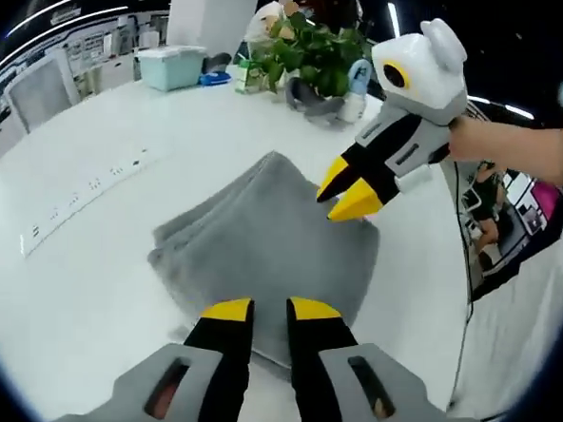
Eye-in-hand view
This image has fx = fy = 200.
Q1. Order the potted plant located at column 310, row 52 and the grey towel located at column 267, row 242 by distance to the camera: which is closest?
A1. the grey towel

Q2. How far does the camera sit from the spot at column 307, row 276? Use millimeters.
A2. around 168 mm

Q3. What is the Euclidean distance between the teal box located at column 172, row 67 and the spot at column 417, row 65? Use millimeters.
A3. around 601 mm

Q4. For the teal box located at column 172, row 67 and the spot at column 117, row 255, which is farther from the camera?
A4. the teal box located at column 172, row 67

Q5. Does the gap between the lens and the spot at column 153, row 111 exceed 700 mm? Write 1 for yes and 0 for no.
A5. 0

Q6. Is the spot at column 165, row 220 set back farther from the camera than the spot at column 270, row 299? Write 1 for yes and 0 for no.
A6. 1

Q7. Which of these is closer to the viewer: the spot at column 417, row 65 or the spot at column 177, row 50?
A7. the spot at column 417, row 65

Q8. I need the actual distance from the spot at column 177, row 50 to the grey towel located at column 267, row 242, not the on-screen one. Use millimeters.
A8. around 586 mm

